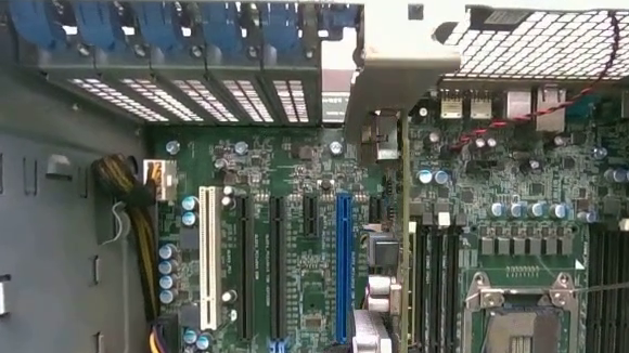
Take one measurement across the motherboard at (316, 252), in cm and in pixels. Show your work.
Real span ~ 27.3 cm
Edge pixels: (159, 252), (590, 252)
Span in the image = 590 - 159 = 431 px
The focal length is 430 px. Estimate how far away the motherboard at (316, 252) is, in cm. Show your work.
Depth = focal length * real span / span in the image = 430 * 27.3 / 431 = 27.2 cm
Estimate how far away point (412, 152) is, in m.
0.269
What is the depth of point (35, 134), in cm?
16.4
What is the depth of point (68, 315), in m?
0.187
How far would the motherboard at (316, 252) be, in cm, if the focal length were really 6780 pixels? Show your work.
Depth = focal length * real span / span in the image = 6780 * 27.3 / 431 = 429.5 cm
